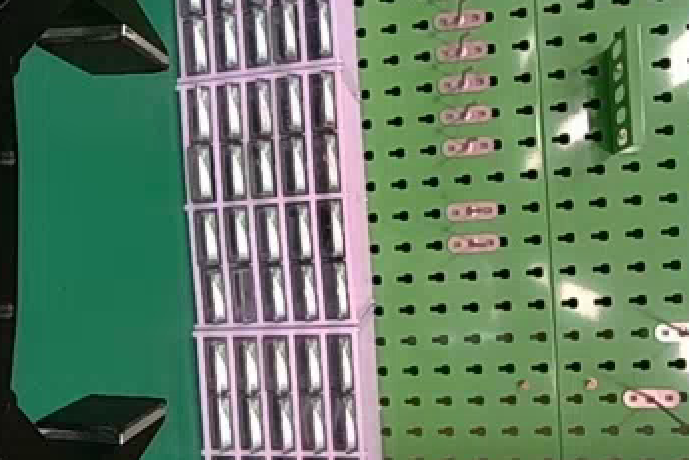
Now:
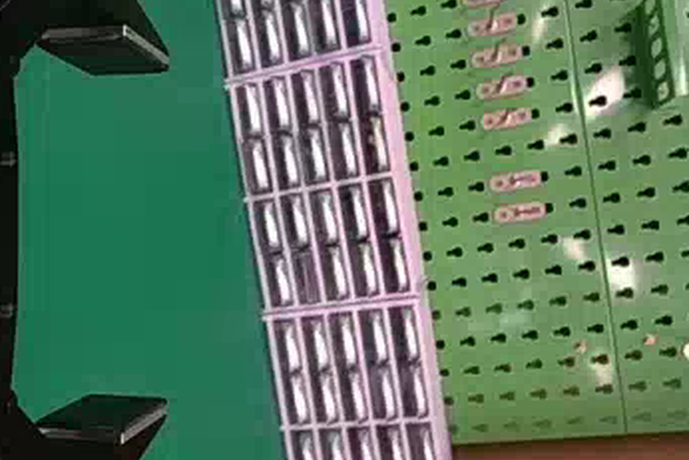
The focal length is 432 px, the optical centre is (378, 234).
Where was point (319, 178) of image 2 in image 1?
[266, 192]
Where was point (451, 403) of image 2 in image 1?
[388, 434]
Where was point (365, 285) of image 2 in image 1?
[304, 309]
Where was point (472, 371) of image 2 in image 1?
[413, 402]
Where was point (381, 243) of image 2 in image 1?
[324, 267]
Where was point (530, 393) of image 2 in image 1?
[469, 429]
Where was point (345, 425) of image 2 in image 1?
[270, 454]
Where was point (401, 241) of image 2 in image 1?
[345, 266]
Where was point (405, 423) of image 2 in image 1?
[333, 456]
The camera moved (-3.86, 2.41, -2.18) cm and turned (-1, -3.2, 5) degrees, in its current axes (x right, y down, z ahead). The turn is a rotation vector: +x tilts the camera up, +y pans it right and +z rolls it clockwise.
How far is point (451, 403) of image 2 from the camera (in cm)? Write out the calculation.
In image 1: (388, 434)
Lens distortion: small
Without the rotation = (388, 434) rotated by (1, 3.2, -5) degrees = (429, 423)
Disparity in x = 429 − 451 = -22 px
Pixels from centre = 429 − 378 = 51 px
Depth = (focal length × move right − pixels from centre × move ahead) / disparity = (432 × (-3.86) − 51 × (-2.18)) / (-22) = (-1667.52 − (-111.18)) / (-22) = -1556.34 / (-22) = 70.7 cm
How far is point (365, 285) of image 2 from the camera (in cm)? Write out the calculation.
In image 1: (304, 309)
Lens distortion: small
Without the rotation = (304, 309) rotated by (1, 3.2, -5) degrees = (335, 306)
Disparity in x = 335 − 365 = -30 px
Pixels from centre = 335 − 378 = -43 px
Depth = (focal length × move right − pixels from centre × move ahead) / disparity = (432 × (-3.86) − (-43) × (-2.18)) / (-30) = (-1667.52 − 93.74) / (-30) = -1761.26 / (-30) = 58.7 cm
